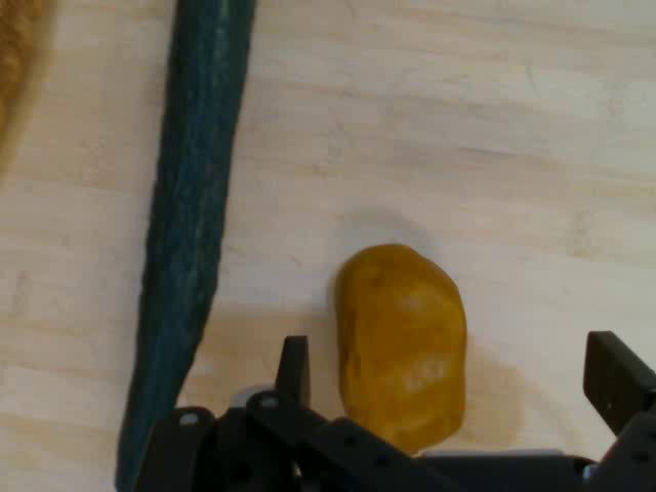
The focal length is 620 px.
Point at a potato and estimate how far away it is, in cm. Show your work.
Pixel: (402, 325)
Opposite edges: (339, 352), (466, 344)
Apparent size = √((466 − 339)² + (352 − 344)²) = 127 px
Physical size ≈ 5.6 cm
Depth = focal length × physical size / apparent size = 620 × 5.6 / 127 = 27.3 cm
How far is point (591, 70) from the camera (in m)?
0.32
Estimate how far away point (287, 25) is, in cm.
33.3
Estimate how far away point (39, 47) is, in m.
0.33
